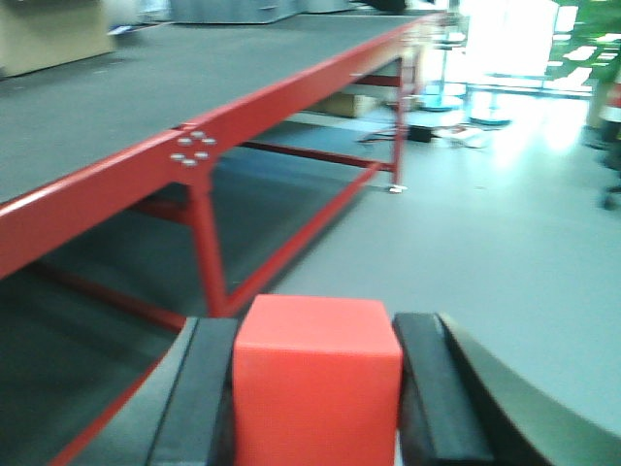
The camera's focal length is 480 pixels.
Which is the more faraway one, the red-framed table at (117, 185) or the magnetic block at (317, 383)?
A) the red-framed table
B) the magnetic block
A

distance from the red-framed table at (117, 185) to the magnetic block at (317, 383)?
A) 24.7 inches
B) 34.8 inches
B

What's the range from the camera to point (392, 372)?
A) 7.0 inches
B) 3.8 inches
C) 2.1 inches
B

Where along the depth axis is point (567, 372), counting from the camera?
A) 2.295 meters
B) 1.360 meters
B

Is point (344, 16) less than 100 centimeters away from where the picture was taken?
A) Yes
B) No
B

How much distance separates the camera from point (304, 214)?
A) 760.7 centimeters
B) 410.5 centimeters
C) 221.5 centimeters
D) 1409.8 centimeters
C

